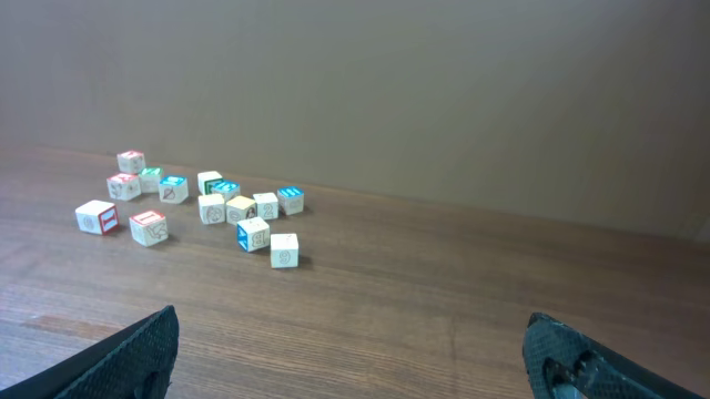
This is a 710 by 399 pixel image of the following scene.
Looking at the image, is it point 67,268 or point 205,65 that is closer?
point 67,268

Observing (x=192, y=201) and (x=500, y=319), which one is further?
(x=192, y=201)

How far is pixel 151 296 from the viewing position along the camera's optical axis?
1.165ft

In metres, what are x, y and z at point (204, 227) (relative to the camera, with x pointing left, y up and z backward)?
(0.196, -0.039, -0.480)

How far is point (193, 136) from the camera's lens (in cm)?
64.4

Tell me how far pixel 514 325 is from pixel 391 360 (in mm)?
146

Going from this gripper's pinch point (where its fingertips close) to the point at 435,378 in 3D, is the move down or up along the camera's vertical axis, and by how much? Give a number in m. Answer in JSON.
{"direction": "down", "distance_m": 0.117}

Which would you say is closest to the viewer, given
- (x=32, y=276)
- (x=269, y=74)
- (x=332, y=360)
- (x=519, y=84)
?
(x=332, y=360)

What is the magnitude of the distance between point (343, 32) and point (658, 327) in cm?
54.6

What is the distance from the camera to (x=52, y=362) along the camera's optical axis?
11.02 inches

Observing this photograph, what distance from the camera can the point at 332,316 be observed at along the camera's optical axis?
1.169ft

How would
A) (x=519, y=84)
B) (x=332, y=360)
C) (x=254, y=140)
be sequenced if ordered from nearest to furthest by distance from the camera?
(x=332, y=360) → (x=519, y=84) → (x=254, y=140)

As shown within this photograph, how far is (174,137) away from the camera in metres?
0.65

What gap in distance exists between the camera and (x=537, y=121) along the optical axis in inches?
22.05

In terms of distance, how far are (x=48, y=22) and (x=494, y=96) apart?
2.409 ft

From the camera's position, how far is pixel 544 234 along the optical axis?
0.56 meters

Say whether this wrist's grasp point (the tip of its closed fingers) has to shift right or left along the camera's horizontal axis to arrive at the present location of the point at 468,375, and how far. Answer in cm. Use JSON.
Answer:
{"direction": "right", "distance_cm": 10.1}

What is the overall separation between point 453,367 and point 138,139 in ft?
2.12

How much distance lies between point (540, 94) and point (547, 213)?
0.673 ft

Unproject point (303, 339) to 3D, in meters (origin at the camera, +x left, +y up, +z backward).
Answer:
(0.044, -0.128, -0.326)

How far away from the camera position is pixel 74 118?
0.66 meters

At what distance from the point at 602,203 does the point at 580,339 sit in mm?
644

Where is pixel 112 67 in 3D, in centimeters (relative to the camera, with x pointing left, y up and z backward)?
(40.7, 22.5, -60.8)

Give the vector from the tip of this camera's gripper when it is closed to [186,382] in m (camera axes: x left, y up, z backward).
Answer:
(0.127, -0.108, -0.181)

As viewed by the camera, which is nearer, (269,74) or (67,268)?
(67,268)

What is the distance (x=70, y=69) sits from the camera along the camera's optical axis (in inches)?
24.34

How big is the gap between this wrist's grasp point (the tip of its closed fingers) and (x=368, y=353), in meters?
0.25
